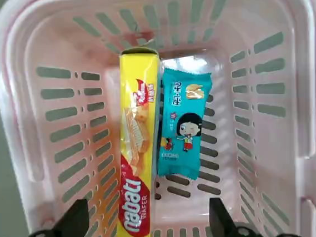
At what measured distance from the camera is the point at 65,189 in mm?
174

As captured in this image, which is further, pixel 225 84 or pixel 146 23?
pixel 225 84

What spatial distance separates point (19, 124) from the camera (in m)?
0.139

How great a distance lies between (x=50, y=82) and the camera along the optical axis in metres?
0.170

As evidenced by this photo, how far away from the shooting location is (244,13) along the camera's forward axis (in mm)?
158

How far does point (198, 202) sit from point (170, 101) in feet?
0.494

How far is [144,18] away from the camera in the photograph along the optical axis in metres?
0.162

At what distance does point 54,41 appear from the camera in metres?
0.164

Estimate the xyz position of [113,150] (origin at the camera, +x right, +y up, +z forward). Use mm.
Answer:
(-58, -42, 282)

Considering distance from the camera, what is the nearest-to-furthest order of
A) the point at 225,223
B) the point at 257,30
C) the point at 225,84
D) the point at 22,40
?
1. the point at 225,223
2. the point at 22,40
3. the point at 257,30
4. the point at 225,84

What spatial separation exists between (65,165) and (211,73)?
178 mm

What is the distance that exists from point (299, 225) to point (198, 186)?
0.154 meters

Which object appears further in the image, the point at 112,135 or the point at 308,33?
the point at 112,135

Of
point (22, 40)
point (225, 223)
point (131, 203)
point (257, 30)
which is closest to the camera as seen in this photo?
point (225, 223)

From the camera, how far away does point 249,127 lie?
8.37 inches

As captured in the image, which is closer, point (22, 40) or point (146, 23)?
point (22, 40)

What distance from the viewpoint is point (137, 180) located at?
0.192 m

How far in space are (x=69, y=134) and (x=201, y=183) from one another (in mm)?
185

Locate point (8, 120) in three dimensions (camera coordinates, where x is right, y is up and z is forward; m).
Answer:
(-0.095, -0.001, 0.137)

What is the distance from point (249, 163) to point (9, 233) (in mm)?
362

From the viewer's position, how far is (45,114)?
0.525ft

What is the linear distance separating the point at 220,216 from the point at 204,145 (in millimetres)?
174

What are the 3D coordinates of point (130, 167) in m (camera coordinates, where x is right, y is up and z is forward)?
(-0.025, -0.044, 0.192)
